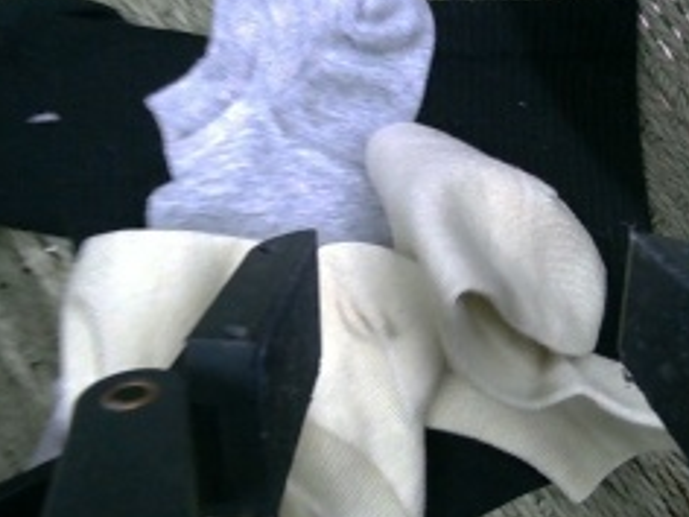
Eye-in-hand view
distance from camera to the spot at pixel (89, 337) (inches)? Round it. Use a full sentence.
Answer:
The spot at pixel (89, 337) lies at roughly 6 in from the camera.
How far away from the viewer does the spot at pixel (138, 203) sit (inches)? Round it. Use a full sentence.
Answer:
The spot at pixel (138, 203) is at a depth of 8 in.
Estimate the distance from the camera to the black sock at pixel (4, 121). (in inches) Round it. Use a full sentence.
Answer:
The picture puts the black sock at pixel (4, 121) at a depth of 8 in.
What's the depth of the grey sock at pixel (296, 109) in this frame (inches)? Round it. Use a full sentence.
Answer:
Relative to the camera, the grey sock at pixel (296, 109) sits at a depth of 7 in.
is the spot at pixel (378, 124) behind the spot at pixel (121, 258) depth-wise
Answer:
Yes.
Does the spot at pixel (54, 308) lie farther from the camera than the cream sock at pixel (500, 252)?
Answer:
Yes.
